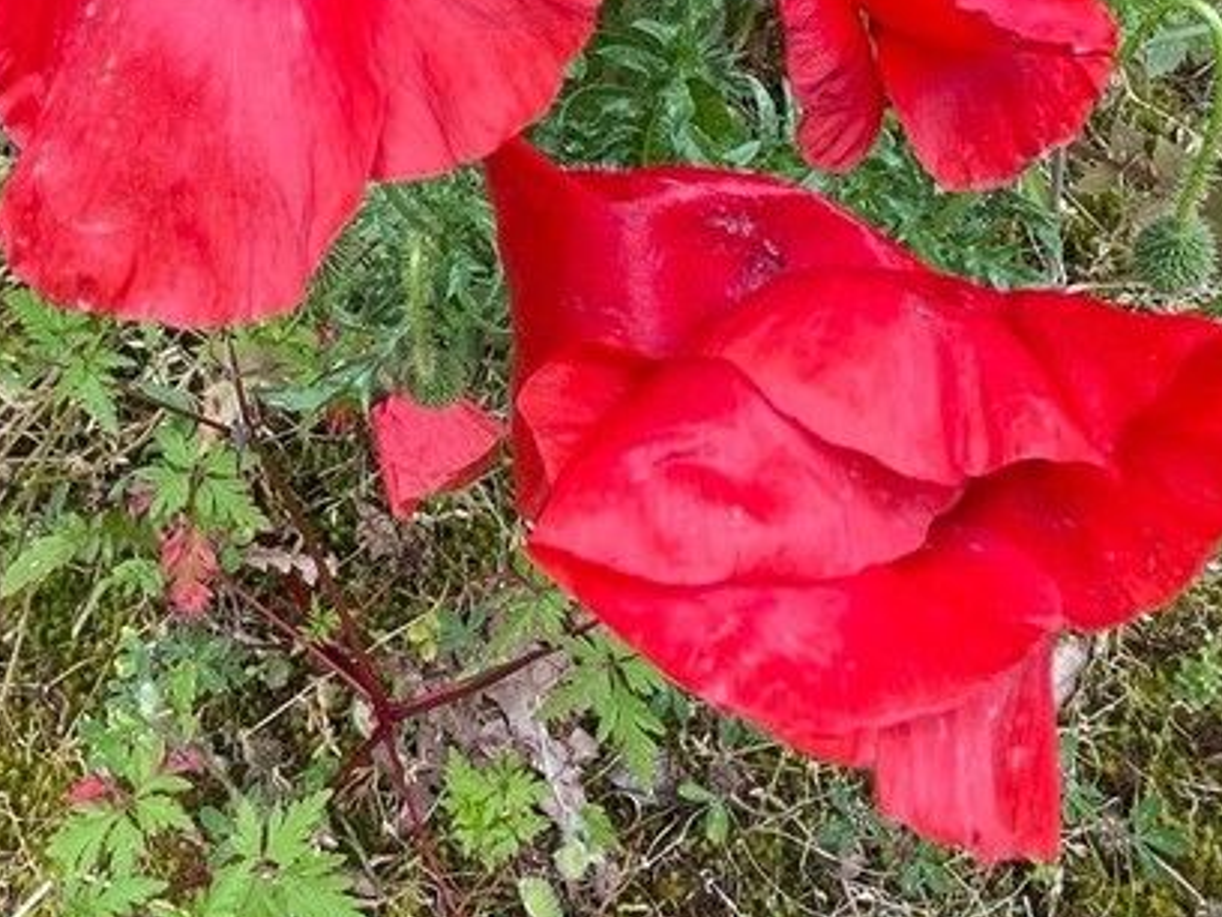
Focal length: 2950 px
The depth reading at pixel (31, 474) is 545 mm.
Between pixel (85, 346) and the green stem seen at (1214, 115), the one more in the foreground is the green stem seen at (1214, 115).
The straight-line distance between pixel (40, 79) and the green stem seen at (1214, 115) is 173 mm.
